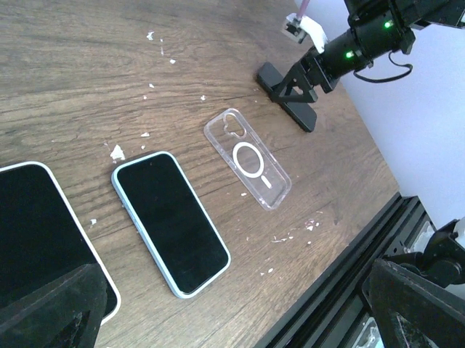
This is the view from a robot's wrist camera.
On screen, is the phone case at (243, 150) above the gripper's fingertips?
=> yes
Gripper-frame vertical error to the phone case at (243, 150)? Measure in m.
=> 0.070 down
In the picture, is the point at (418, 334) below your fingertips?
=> yes
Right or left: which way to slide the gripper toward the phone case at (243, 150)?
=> right
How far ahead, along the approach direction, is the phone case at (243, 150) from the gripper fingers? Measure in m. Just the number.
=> 0.324
